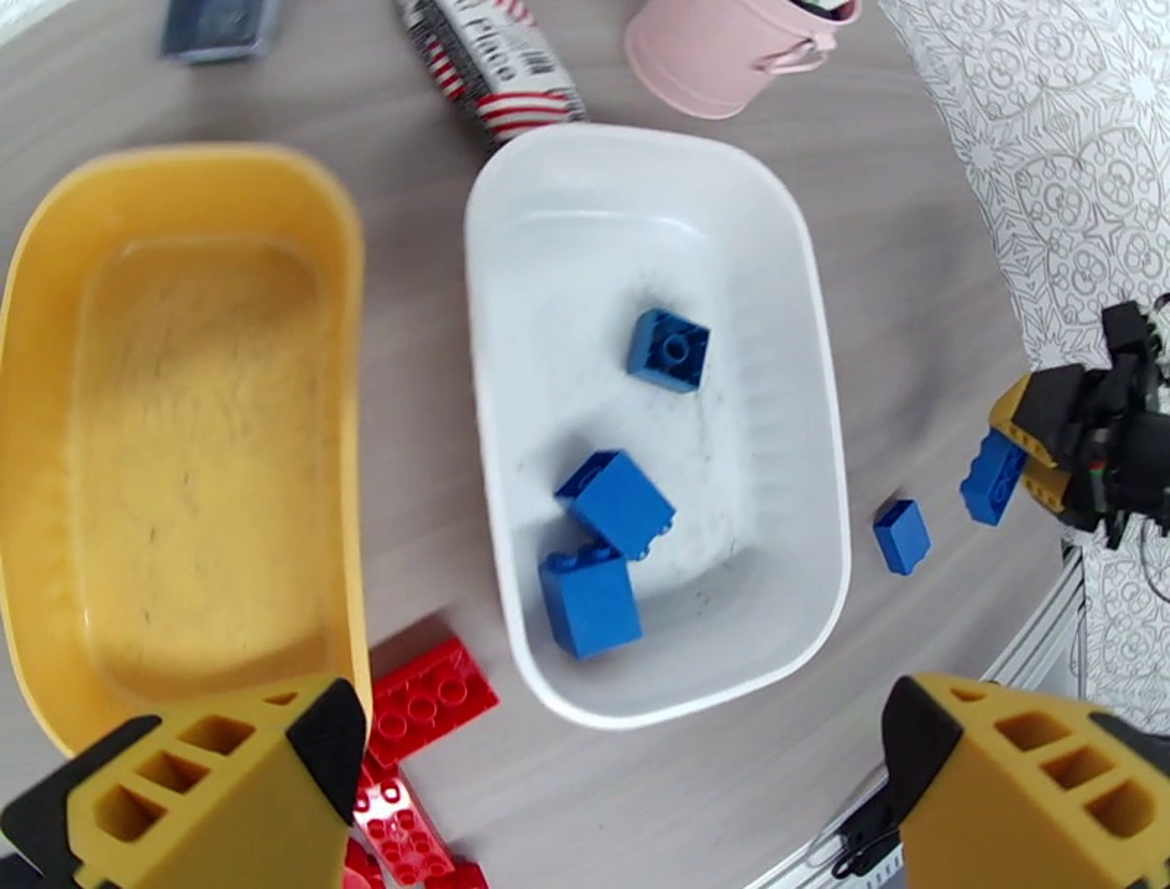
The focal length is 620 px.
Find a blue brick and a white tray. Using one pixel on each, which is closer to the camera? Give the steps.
Blue brick: at (607, 494), depth ≈ 26.1 cm
White tray: at (594, 224), depth ≈ 29.8 cm
Depths: 26.1 < 29.8
Closer to the camera: blue brick
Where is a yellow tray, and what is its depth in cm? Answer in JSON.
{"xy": [180, 560], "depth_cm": 21.2}
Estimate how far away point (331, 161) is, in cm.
25.3
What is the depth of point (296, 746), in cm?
7.0
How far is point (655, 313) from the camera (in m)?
0.28
